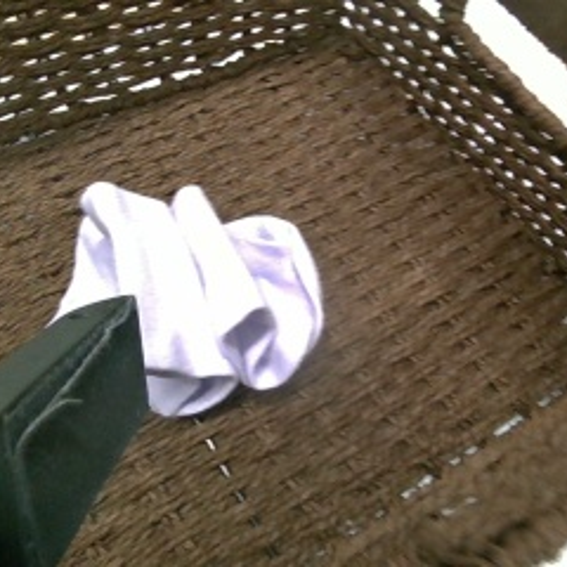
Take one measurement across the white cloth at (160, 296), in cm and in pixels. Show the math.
Real span ≈ 11.4 cm
Edge pixels: (72, 278), (319, 330)
Span in the image = √((319 − 72)² + (330 − 278)²) = 252 px
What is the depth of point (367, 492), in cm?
20.9
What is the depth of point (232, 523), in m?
0.199
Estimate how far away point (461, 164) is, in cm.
28.4
